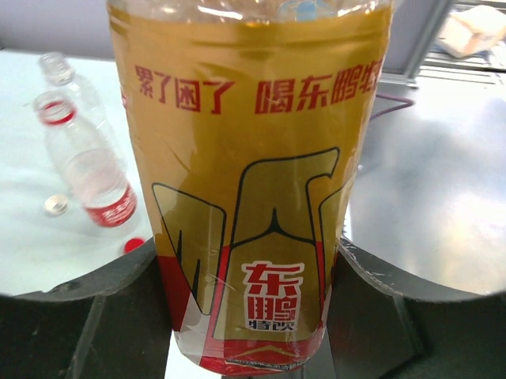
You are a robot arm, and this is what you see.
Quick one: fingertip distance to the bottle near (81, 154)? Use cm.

26

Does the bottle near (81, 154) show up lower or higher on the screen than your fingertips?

higher

